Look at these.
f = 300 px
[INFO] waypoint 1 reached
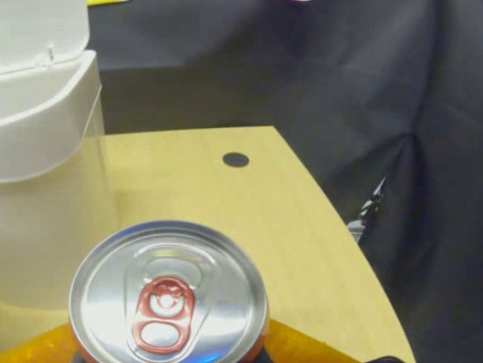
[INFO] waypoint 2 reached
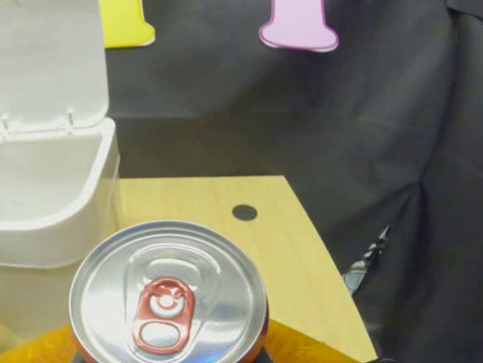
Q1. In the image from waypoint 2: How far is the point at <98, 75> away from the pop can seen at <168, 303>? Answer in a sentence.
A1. I'd say 26.2 cm.

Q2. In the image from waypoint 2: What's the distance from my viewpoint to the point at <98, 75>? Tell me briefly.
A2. Maybe 25.1 cm.

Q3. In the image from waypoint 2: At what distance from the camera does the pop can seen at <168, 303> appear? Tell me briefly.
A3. Approximately 9.1 cm.

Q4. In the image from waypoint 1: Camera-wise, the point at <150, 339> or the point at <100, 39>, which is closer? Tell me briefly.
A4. The point at <150, 339>, by the look of it.

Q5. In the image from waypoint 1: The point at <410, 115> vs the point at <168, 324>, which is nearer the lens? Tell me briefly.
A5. Closer: the point at <168, 324>

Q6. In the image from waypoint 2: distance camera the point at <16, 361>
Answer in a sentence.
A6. It's 6.2 cm away.

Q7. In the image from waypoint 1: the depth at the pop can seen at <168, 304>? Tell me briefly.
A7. 9.1 cm from the camera.

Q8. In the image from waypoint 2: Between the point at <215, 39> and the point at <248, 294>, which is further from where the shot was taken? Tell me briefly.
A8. Probably the point at <215, 39>.

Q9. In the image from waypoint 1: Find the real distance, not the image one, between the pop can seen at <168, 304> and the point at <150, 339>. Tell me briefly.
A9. approx 1.6 cm

